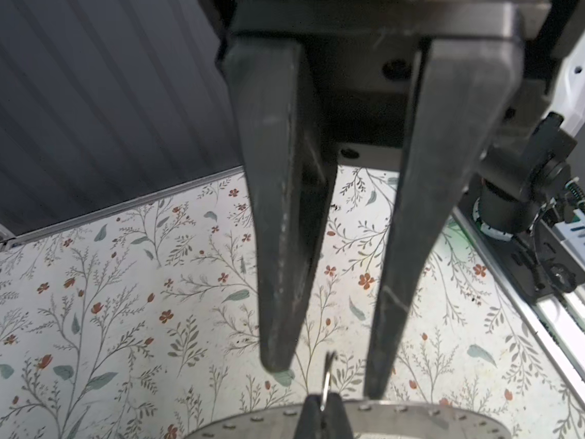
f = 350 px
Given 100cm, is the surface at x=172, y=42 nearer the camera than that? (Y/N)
Y
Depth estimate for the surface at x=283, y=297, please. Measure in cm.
approximately 9.1cm
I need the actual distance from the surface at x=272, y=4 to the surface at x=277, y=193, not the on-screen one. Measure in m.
approximately 0.046m
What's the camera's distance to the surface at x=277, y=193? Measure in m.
approximately 0.087m
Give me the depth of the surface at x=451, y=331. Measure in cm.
approximately 35.0cm
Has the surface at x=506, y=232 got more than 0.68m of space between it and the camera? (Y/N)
N
